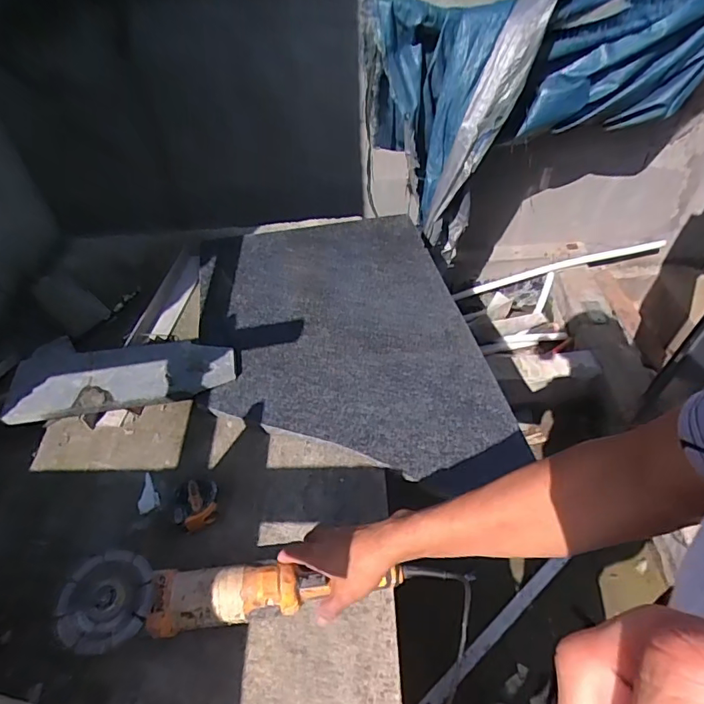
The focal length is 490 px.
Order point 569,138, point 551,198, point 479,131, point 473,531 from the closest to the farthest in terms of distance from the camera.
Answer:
point 473,531 < point 479,131 < point 569,138 < point 551,198

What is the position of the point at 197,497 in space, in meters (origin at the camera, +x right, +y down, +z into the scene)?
(-0.220, 0.207, 0.701)

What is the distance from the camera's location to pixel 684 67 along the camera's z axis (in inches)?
50.02

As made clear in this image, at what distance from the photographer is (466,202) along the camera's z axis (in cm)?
132.4

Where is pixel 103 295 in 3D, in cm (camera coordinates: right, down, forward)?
(-54.7, -12.4, 108.4)

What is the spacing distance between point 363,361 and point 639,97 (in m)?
1.112

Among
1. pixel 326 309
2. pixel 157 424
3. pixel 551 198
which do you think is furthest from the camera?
pixel 551 198

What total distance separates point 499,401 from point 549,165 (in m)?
1.139

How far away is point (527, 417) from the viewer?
1.730 m

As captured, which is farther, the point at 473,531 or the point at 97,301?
the point at 97,301

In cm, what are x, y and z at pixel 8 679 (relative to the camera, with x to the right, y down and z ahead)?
(-41.2, 39.3, 59.0)

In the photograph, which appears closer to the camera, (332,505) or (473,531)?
(473,531)

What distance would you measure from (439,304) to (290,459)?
43.0cm

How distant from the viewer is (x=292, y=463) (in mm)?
789

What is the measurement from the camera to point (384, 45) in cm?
106.6

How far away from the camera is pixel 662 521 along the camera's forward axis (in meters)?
0.373

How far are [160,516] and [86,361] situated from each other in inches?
12.84

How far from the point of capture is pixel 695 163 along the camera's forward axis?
5.800ft

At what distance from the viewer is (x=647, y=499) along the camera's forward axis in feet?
1.181

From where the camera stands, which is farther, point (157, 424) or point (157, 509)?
point (157, 424)

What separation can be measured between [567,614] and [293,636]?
103.1 cm

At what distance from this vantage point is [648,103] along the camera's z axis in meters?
1.326

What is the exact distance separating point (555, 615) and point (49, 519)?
4.042 ft
